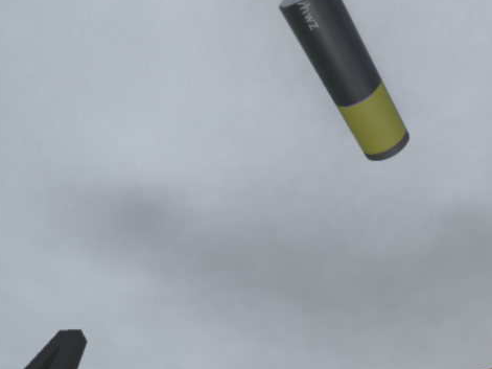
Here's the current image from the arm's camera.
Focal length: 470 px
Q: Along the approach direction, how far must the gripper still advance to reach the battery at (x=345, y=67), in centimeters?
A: about 5.3 cm
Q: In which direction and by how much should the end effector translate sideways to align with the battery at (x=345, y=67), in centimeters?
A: right: 1.3 cm
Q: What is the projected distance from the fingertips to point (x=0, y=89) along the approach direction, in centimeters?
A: about 7.2 cm
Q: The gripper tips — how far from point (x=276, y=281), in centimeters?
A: about 9.0 cm
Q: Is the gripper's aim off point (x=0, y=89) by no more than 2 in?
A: no
